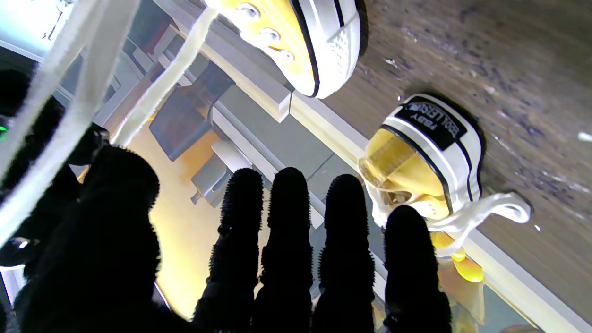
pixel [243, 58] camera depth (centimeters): 61
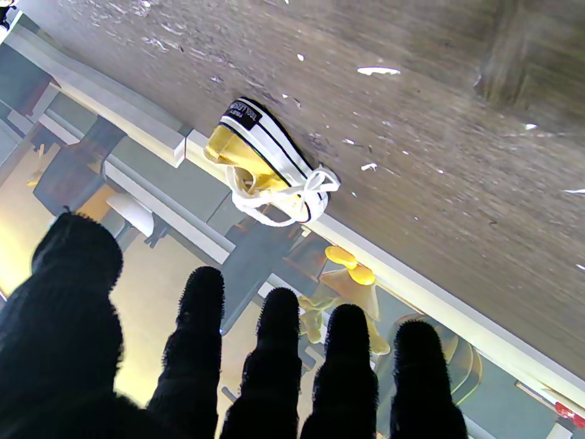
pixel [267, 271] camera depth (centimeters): 59
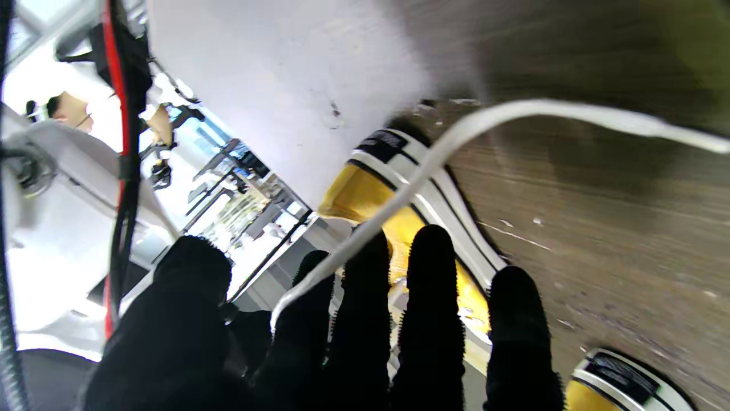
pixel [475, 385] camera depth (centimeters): 55
